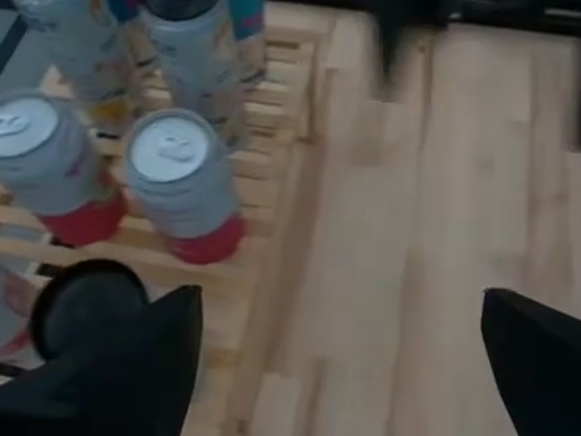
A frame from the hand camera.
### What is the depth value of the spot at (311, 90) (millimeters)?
about 594 millimeters

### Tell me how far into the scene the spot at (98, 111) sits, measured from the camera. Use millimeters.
about 428 millimeters

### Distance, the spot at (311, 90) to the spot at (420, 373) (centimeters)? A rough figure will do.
about 34 centimeters

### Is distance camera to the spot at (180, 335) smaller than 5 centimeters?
no

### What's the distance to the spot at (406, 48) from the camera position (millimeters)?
about 170 millimeters

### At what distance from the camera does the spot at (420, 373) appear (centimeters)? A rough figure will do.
about 52 centimeters

